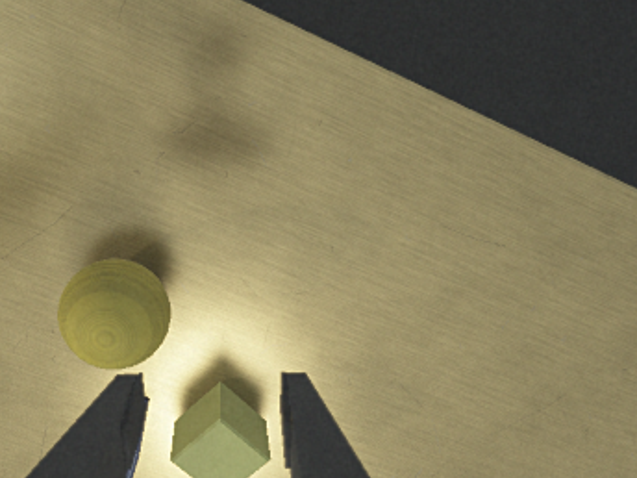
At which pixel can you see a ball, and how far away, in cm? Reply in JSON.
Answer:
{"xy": [113, 314], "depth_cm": 25.8}

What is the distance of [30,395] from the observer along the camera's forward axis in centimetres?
32.1

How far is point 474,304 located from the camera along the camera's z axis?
0.348 meters

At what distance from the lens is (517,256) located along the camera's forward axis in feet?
1.126

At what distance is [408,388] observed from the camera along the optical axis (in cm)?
35.9

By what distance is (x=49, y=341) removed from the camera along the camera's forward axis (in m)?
0.313

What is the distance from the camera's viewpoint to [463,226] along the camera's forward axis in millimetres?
333

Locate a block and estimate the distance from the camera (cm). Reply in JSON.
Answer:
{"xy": [219, 441], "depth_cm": 30.4}

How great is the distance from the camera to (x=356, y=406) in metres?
0.357

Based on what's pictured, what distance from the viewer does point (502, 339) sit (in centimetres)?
35.8
